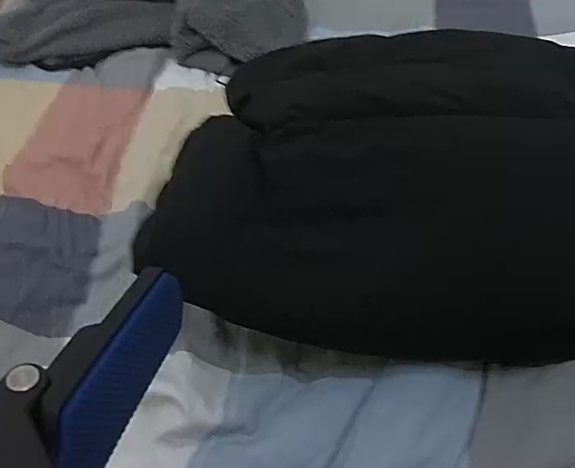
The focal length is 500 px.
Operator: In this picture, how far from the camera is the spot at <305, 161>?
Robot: The camera is 0.351m from the spot at <305, 161>.
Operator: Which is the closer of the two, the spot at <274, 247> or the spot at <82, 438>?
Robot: The spot at <82, 438>.
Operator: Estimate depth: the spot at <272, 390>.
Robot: Estimated at 0.384m.
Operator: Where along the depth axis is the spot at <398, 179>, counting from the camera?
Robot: I'd say 0.328m.
